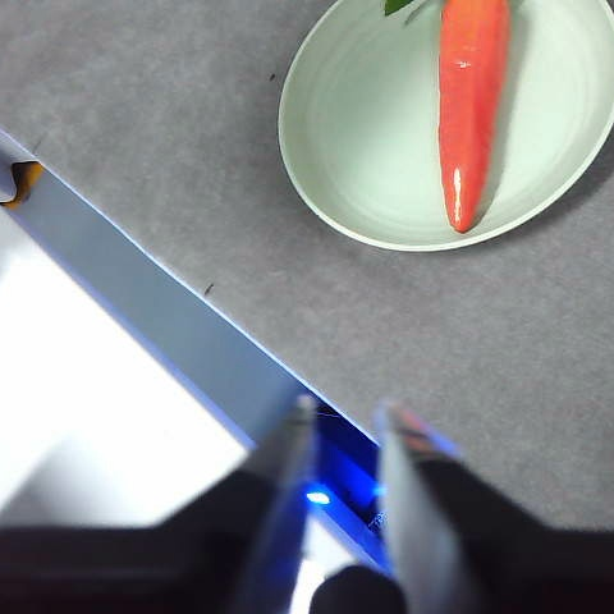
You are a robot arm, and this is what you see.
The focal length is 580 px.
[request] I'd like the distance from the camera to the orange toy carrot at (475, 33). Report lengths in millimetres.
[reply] 323
